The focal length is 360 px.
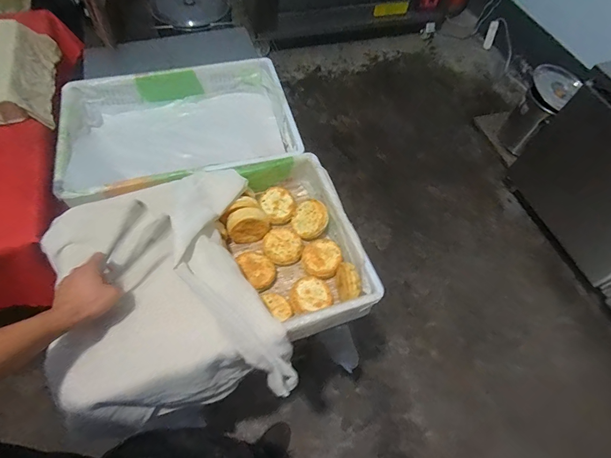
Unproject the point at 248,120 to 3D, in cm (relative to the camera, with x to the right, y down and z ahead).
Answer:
(-18.2, -34.5, 113.3)

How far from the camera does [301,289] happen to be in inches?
31.85

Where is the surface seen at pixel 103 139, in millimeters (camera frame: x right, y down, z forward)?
(-614, -270, 1068)

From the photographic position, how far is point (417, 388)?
1579 millimetres

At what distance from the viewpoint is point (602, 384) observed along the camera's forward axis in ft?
5.456

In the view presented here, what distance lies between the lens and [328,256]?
0.849 m

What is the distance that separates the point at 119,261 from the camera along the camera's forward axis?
2.297ft

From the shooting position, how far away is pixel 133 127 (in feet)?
3.626

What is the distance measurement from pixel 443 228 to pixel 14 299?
1.998m

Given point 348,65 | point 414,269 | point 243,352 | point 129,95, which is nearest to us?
point 243,352

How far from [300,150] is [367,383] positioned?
1075 mm

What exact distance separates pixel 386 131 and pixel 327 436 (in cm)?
186.1

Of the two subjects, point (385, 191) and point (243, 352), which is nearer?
point (243, 352)

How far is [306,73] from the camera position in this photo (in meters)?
2.639

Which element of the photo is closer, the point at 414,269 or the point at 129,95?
the point at 129,95

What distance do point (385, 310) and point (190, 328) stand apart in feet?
4.142

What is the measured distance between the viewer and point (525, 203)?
2084 millimetres

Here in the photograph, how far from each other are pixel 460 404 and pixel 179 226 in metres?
1.402

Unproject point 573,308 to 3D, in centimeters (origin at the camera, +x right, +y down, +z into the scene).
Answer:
(131.5, 39.3, 178.9)

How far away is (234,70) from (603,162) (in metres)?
1.773

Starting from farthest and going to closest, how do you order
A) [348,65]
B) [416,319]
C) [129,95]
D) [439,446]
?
[348,65]
[416,319]
[439,446]
[129,95]

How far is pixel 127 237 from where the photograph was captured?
703mm

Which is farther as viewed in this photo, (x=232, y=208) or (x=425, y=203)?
(x=425, y=203)
